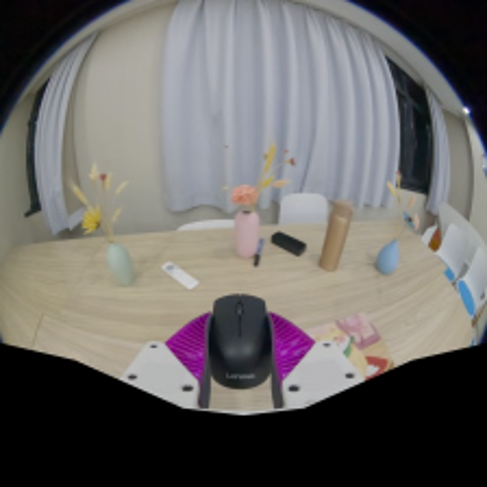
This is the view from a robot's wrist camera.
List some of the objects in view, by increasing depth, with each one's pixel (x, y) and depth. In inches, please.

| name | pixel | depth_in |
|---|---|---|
| yellow flower | [92, 218] | 13.8 |
| light green vase | [118, 259] | 16.2 |
| blue vase | [388, 259] | 18.7 |
| brown bottle | [335, 238] | 19.0 |
| white remote control | [179, 275] | 20.2 |
| pink vase | [246, 225] | 20.8 |
| black case | [294, 246] | 24.0 |
| white chair | [201, 225] | 31.3 |
| white chair | [296, 207] | 44.7 |

